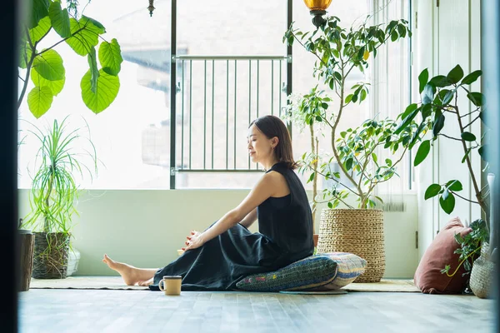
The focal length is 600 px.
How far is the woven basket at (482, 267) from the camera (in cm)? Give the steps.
Opposite edges: (486, 243), (478, 297)
Actual size ~ 25.8 cm
Size in the image = sqrt((486 - 478)**2 + (297 - 243)**2) = 55 px
Depth = focal length * actual size / size in the image = 600 * 25.8 / 55 = 281.5 cm
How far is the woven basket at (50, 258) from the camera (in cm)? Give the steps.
Opposite edges: (50, 232), (50, 278)
Actual size ~ 30.1 cm
Size in the image = 278 - 232 = 46 px
Depth = focal length * actual size / size in the image = 600 * 30.1 / 46 = 392.6 cm
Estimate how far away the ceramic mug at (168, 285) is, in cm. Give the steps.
Opposite edges: (158, 285), (181, 285)
Actual size ~ 10.8 cm
Size in the image = 181 - 158 = 23 px
Depth = focal length * actual size / size in the image = 600 * 10.8 / 23 = 281.7 cm
